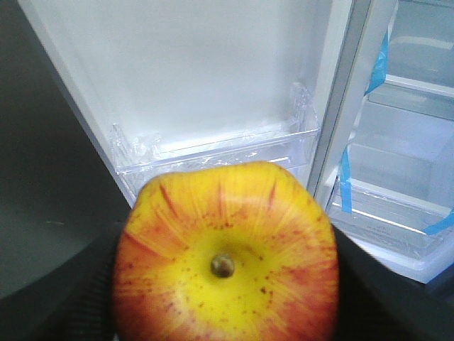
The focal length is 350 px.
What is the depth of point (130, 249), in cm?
9.1
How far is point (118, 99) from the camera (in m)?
0.44
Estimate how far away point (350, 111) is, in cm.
60.1
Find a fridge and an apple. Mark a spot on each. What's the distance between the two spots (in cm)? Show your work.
Fridge: at (232, 69), depth ≈ 45.1 cm
Apple: at (228, 253), depth ≈ 9.2 cm
Offset in the image plane ≈ 14.0 cm
Depth offset = 45.1 - 9.2 = 35.9 cm
Total distance = √(offset in the image plane² + depth offset²) = √(14.0² + 35.9²) = 38.5 cm
